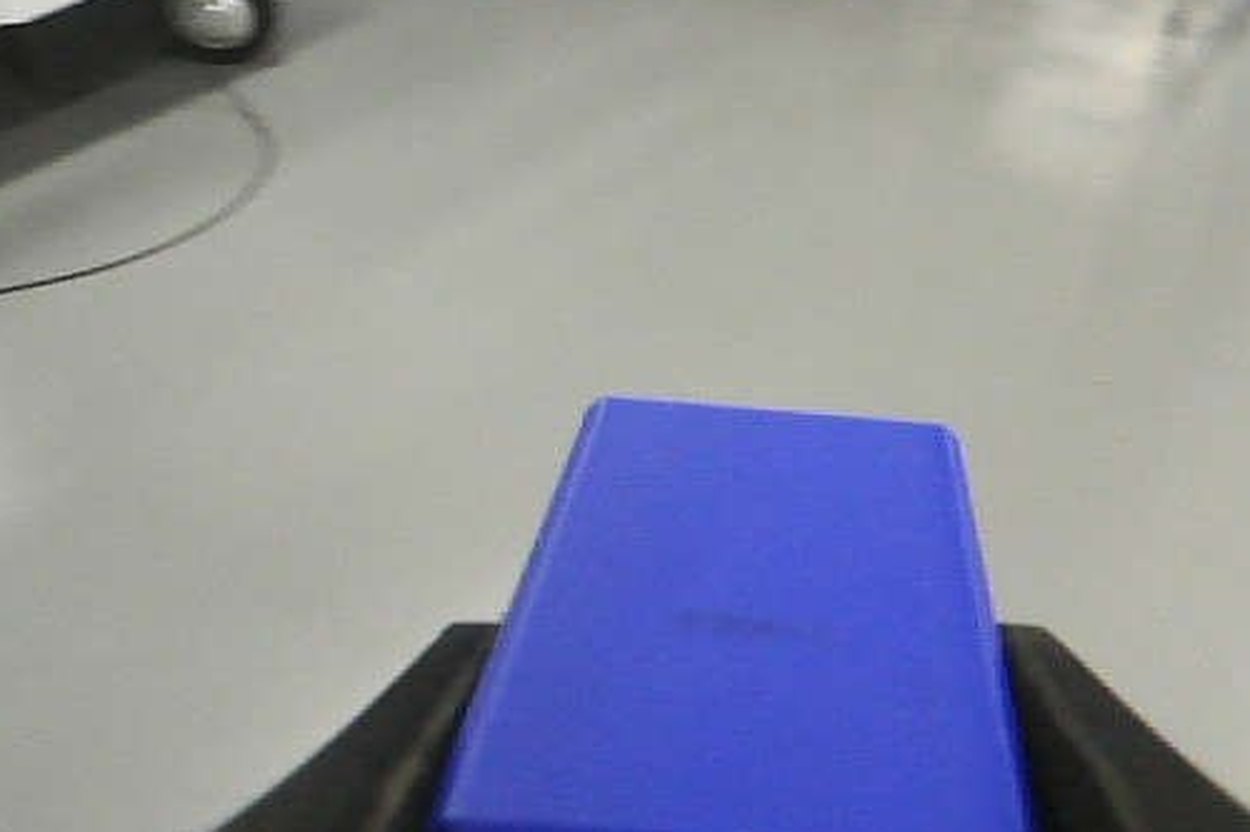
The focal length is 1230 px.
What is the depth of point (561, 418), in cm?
158.4
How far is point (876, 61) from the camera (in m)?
2.375
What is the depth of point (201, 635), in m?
1.312
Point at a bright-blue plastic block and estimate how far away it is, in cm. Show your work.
Location: (733, 803)
Edges: (467, 720), (1014, 727)
Span in pixels = sqrt((1014 - 467)^2 + (727 - 720)^2) = 547 px
Physical span: about 4.3 cm
Distance = focal length * physical span / span in pixels = 1230 * 4.3 / 547 = 9.7 cm
